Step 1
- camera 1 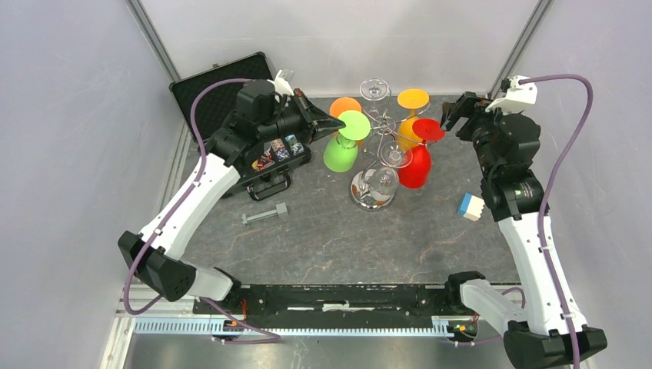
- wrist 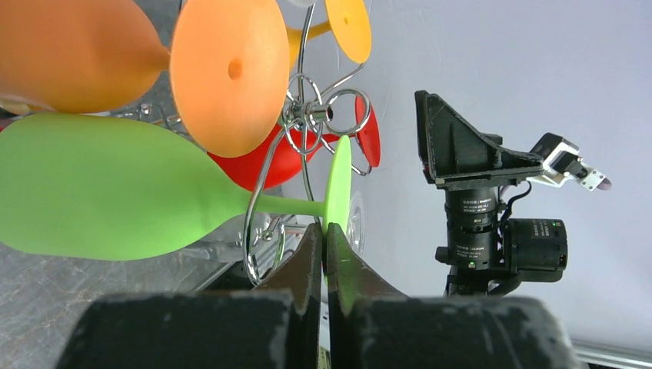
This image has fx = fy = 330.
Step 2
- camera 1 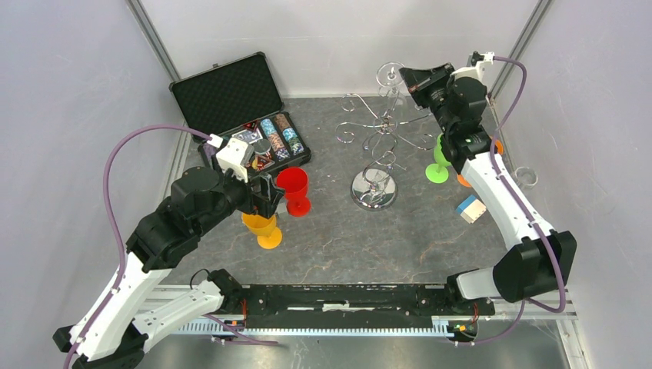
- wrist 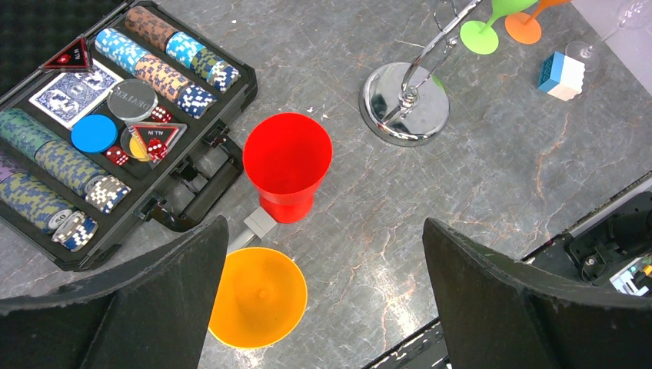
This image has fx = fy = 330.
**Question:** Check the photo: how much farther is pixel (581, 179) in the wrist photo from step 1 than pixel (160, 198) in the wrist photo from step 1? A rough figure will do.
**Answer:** 19 cm

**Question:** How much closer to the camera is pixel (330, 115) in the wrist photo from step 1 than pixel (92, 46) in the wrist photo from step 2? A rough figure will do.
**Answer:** 20 cm

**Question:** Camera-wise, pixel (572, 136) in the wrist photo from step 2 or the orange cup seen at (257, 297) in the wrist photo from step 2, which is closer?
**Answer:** the orange cup seen at (257, 297) in the wrist photo from step 2

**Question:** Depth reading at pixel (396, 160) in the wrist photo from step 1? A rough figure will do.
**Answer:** 75 cm

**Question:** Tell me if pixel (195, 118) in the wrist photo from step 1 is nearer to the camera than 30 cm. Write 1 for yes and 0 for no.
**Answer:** 1

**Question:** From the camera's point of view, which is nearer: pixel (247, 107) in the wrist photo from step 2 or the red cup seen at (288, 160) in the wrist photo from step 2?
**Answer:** the red cup seen at (288, 160) in the wrist photo from step 2

